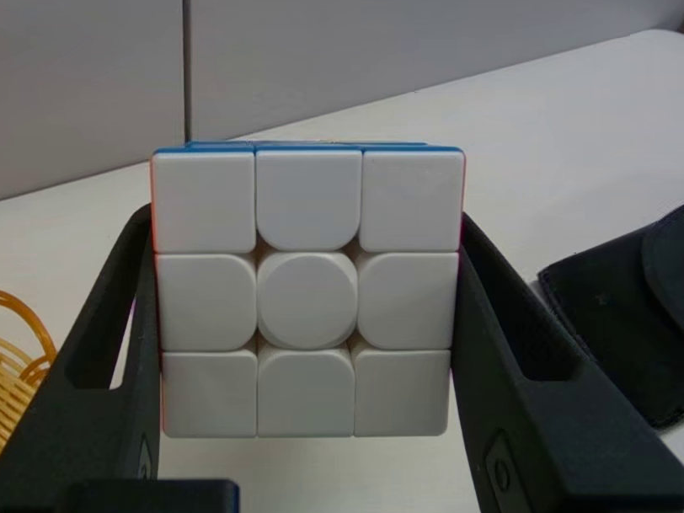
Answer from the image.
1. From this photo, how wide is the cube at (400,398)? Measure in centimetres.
1.9 centimetres.
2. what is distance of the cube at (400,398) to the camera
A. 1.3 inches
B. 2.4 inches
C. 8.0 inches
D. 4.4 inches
D.
